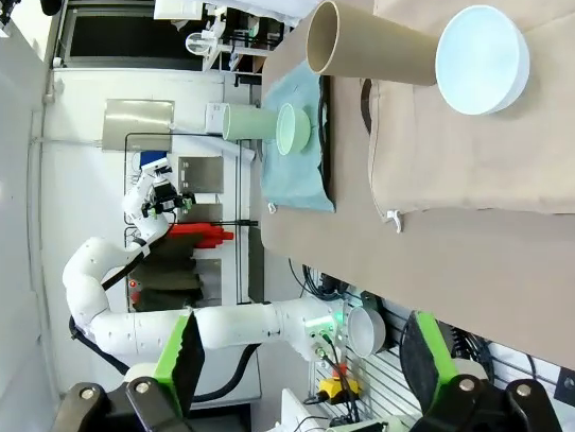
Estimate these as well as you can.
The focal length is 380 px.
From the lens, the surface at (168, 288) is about 4.0 meters away.
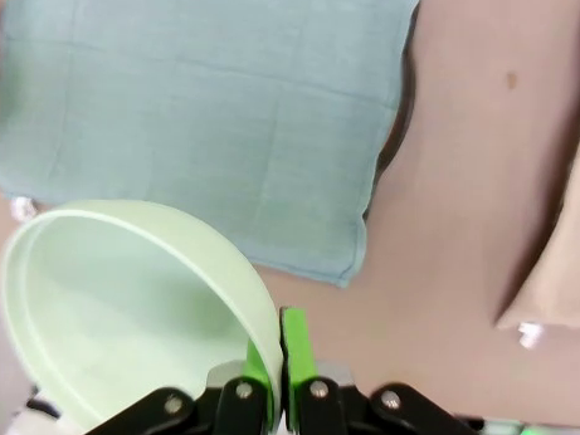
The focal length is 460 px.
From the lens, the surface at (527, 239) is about 0.4 meters away.
